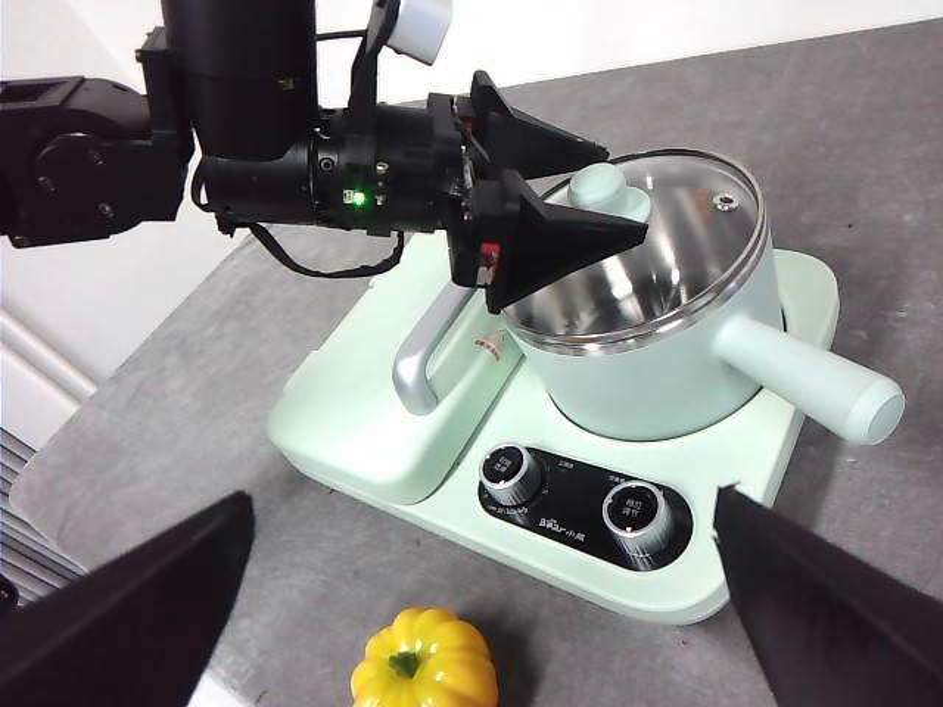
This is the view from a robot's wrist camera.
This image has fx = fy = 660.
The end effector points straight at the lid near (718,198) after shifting one hundred thirty-one millimetres right and eighteen millimetres up.
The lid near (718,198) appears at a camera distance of three hundred seventy-two millimetres.
